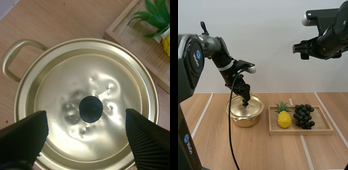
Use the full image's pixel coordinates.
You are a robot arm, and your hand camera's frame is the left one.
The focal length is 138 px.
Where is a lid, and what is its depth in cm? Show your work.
Position in the image: (93, 67)
Edge pixels: (14, 104), (158, 104)
Span in pixels = 158 - 14 = 144 px
Actual span ~ 17.2 cm
Depth = focal length * actual span / span in pixels = 138 * 17.2 / 144 = 16.5 cm
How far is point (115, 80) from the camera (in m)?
0.173
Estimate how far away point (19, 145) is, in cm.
7.9
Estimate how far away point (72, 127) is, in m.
0.163
